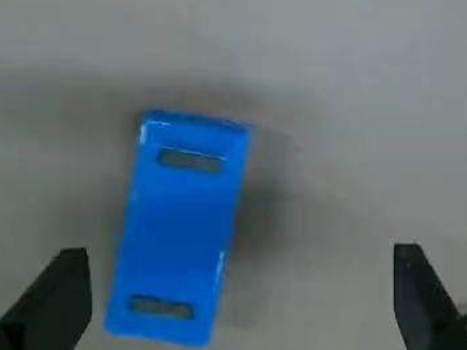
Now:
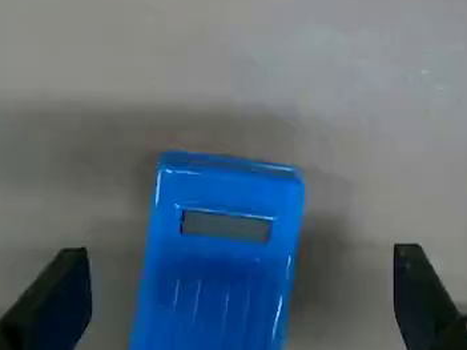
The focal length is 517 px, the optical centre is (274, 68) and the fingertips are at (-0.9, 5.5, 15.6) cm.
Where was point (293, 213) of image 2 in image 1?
[239, 156]
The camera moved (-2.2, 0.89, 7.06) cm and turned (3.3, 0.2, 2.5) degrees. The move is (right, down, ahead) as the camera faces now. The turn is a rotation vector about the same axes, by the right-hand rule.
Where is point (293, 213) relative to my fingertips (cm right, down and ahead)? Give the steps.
Same point in image 1: (239, 156)
Lens distortion: small
Without the rotation = (239, 156) rotated by (-3.3, -0.2, -2.5) degrees = (241, 189)
Shift in x = 241 - 293 = -52 px
Pixels from centre = 241 - 274 = -33 px
Depth = (focal length × move right - pixels from centre × move ahead) / shift = (517 × (-2.2) - (-33) × 7.06) / (-52) = (-1137.4 - (-232.98)) / (-52) = -904.42 / (-52) = 17.4 cm
Right of the camera = (x - centre x) × depth / focal length = (293 - 274) × 17.4 / 517 = 0.6 cm
Down from the camera = (y - centre y) × depth / focal length = (213 - 68) × 17.4 / 517 = 4.9 cm
Offset = (right, down, depth) - fingertips = (0.6, 4.9, 17.4) - (-0.9, 5.5, 15.6) = (1.5, -0.6, 1.8) cm
Would the fingertips close on that exact spot? no
